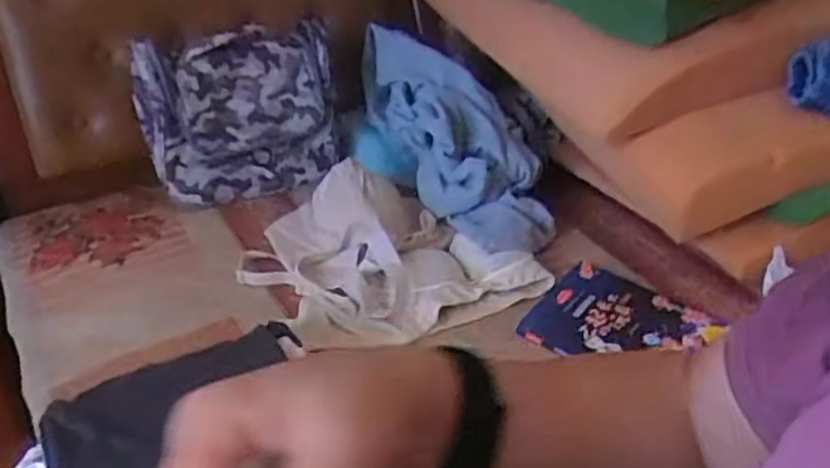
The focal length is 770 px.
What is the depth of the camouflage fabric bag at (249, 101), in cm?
101.6
